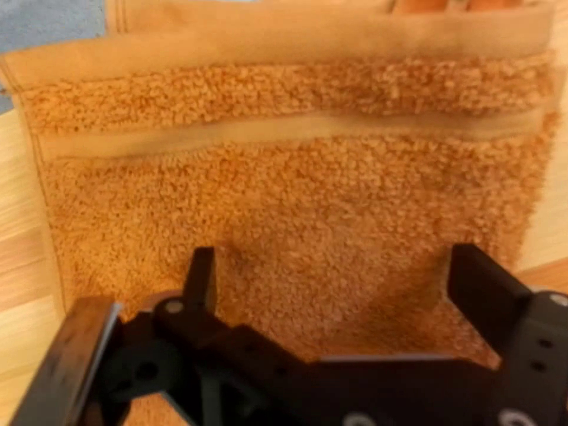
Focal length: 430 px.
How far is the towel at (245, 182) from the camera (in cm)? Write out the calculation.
Physical size ≈ 17.9 cm
Opposite edges: (40, 182), (545, 182)
Size in pixels = 545 - 40 = 505 px
Distance from the camera = focal length · physical size / size in pixels = 430 · 17.9 / 505 = 15.2 cm
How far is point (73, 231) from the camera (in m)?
0.165
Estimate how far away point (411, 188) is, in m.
0.151
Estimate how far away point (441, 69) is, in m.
0.137
